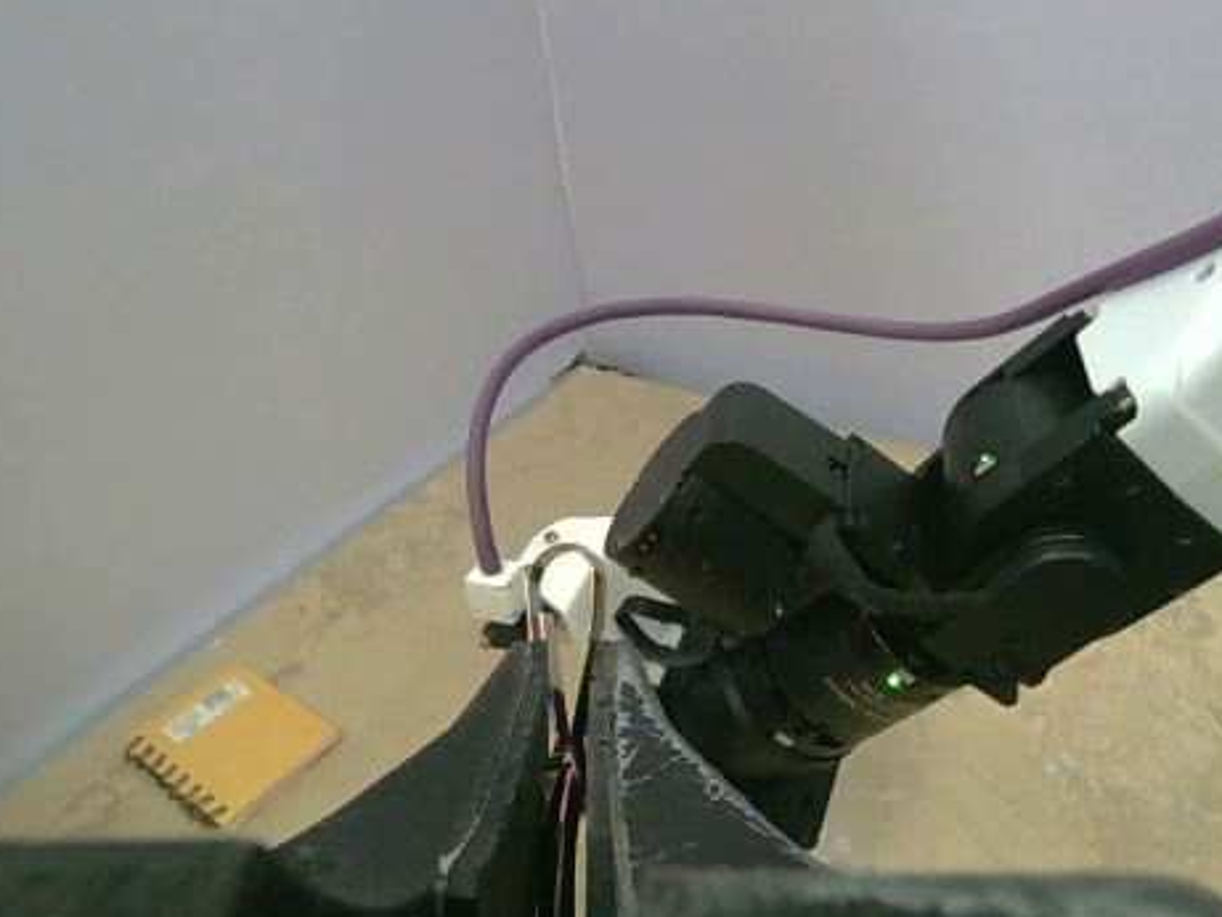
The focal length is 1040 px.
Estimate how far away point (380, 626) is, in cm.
67.6
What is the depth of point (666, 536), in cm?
30.7
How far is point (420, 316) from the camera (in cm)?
80.8
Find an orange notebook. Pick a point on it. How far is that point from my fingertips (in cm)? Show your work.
Where the fingertips would meet: at (574, 665), depth ≈ 14.8 cm
Orange notebook: at (226, 748), depth ≈ 58.7 cm
Forward = object depth − fingertip depth = 58.7 − 14.8 = 43.9 cm
Right of the fingertips ≈ -22.3 cm
Down from the fingertips ≈ 12.2 cm
Total distance = √(forward² + right² + down²) = √(43.9² + (-22.3)² + 12.2²) = 50.7 cm
